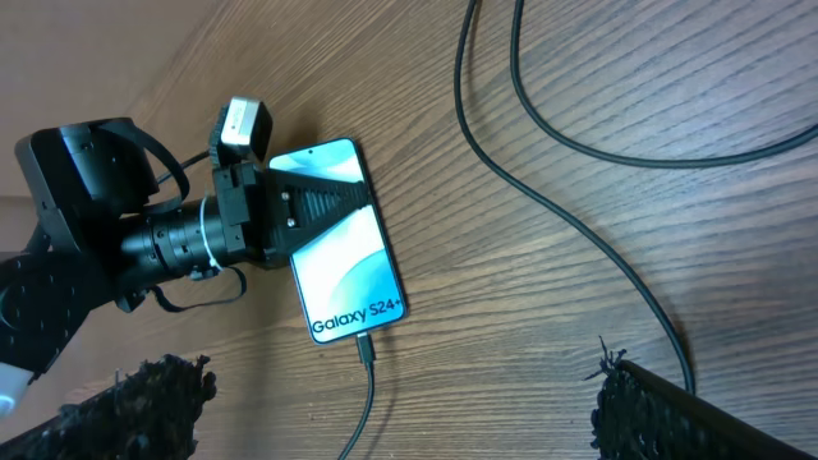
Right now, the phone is 248 mm from the gripper tips.
